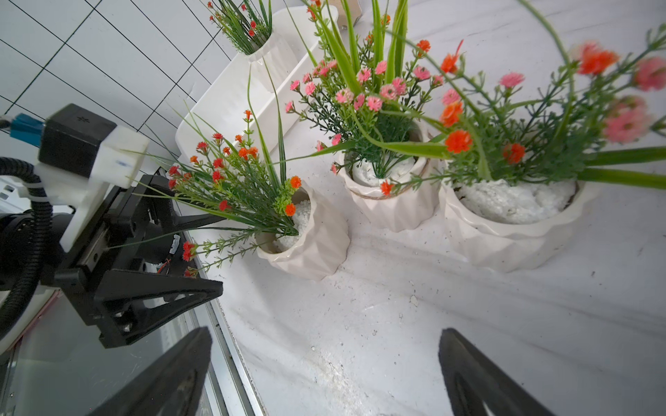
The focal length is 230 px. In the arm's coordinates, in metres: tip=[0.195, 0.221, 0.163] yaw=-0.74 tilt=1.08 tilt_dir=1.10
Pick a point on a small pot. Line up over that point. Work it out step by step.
Small pot: pixel (313, 259)
Going straight down, the gripper lands at: (397, 353)
Error right in the picture ≈ -0.061 m
Error up in the picture ≈ 0.076 m
Picture right, in the arm's axes = (cos(yaw), sin(yaw)) = (cos(-0.74), sin(-0.74)) = (0.738, -0.674)
Picture up, in the arm's axes = (-sin(yaw), cos(yaw)) = (0.674, 0.738)
Move = error right × picture right + error up × picture up = -0.061 × (0.738, -0.674) + 0.076 × (0.674, 0.738) = (0.006, 0.097) m
Target = tip + move = (0.195, 0.221) + (0.006, 0.097) = (0.201, 0.318) m
Distance to move = √(0.006² + 0.097²) = 0.097 m
Already lined up (within 0.02 m)? 0.097 ≥ 0.02, so no
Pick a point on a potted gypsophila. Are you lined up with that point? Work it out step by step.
Potted gypsophila: pixel (361, 84)
Going straight down, the gripper lands at: (397, 353)
Error right in the picture ≈ 0.028 m (measured in the arm's xy plane; from this camera angle, the point appears left of the landing spot)
Error up in the picture ≈ 0.146 m
Picture right, in the arm's axes = (cos(yaw), sin(yaw)) = (cos(-0.74), sin(-0.74)) = (0.738, -0.674)
Picture up, in the arm's axes = (-sin(yaw), cos(yaw)) = (0.674, 0.738)
Move = error right × picture right + error up × picture up = 0.028 × (0.738, -0.674) + 0.146 × (0.674, 0.738) = (0.119, 0.089) m
Target = tip + move = (0.195, 0.221) + (0.119, 0.089) = (0.314, 0.310) m
Distance to move = √(0.119² + 0.089²) = 0.149 m
Lined up (within 0.02 m)? 0.149 ≥ 0.02, so no
